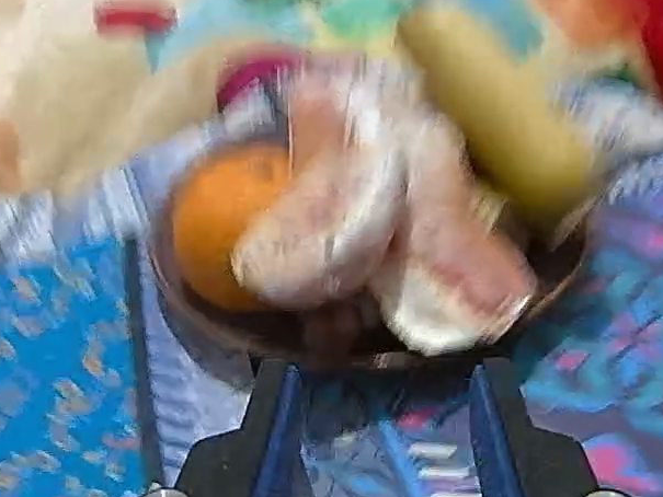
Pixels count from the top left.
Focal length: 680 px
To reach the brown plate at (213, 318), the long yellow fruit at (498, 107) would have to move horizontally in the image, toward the left.
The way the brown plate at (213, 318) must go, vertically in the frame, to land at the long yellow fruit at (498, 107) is up.
